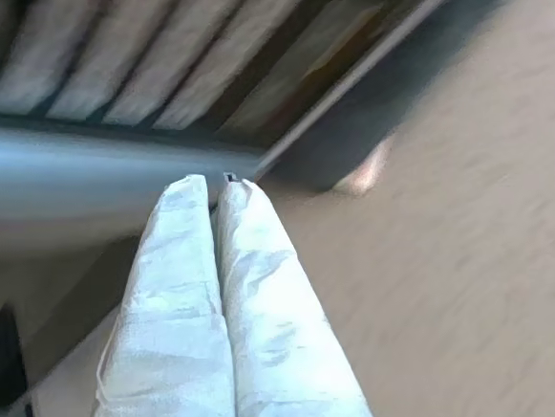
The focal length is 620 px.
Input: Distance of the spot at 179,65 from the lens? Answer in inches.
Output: Maybe 7.8in.
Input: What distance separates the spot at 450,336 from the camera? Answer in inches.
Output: Looks like 10.2in.
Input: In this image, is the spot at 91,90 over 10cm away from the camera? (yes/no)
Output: yes
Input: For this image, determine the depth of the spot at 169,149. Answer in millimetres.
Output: Looks like 221mm.
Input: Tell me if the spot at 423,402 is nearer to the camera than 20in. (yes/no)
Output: yes
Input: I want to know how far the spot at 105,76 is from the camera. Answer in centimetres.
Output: I'd estimate 18.7cm.
